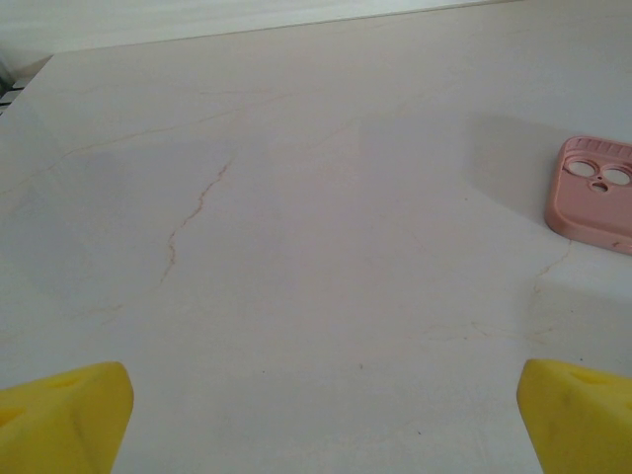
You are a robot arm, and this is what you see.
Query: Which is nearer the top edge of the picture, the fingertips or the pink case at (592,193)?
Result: the pink case at (592,193)
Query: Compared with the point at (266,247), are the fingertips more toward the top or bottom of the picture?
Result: bottom
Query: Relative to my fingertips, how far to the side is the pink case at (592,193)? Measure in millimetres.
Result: 149 mm right
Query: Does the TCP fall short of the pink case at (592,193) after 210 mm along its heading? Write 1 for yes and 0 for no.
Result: 0
